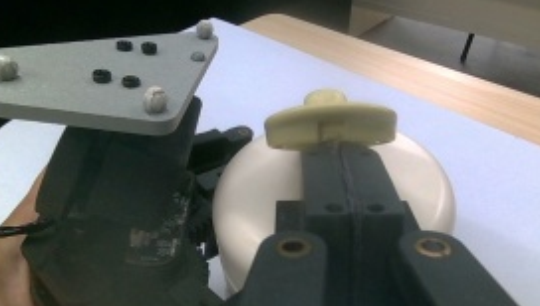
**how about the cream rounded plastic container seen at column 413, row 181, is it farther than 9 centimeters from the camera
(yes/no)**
yes

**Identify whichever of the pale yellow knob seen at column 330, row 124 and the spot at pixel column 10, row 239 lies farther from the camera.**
the spot at pixel column 10, row 239

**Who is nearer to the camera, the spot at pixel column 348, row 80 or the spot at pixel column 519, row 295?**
the spot at pixel column 519, row 295

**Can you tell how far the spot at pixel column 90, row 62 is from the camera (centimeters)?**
11.5 centimeters

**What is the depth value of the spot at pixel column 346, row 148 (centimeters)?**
10.4 centimeters

